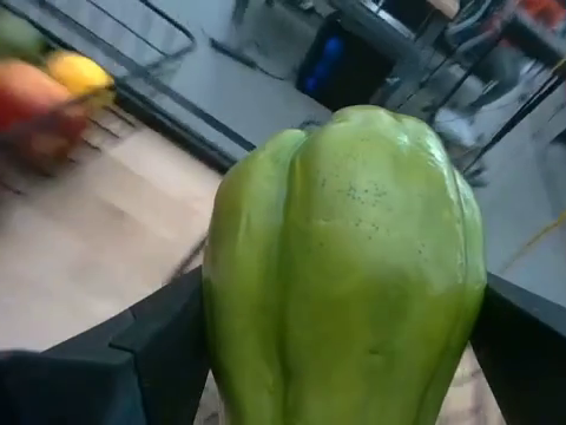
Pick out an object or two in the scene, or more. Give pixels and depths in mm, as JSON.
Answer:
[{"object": "green pepper", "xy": [341, 260], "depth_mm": 76}]

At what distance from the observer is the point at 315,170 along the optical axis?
0.267 ft

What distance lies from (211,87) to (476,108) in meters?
2.09

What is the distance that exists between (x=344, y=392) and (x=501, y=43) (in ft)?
9.81

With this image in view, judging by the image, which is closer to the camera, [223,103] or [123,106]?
[123,106]

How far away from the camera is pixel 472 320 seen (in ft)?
0.27

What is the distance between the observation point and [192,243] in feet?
1.27

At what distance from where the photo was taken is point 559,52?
2.19 meters

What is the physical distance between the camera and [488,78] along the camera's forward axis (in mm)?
2677

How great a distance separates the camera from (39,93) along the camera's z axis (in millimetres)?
321

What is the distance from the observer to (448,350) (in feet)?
0.27

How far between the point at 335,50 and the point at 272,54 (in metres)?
0.53

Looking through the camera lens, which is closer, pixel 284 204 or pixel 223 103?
pixel 284 204

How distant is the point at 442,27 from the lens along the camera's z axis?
89.61 inches

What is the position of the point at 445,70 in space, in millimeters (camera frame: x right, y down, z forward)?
(1228, -1075, 2779)

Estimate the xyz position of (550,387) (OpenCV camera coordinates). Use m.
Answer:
(0.051, 0.033, 0.067)

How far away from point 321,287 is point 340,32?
95.40 inches

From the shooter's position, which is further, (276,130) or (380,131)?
(276,130)
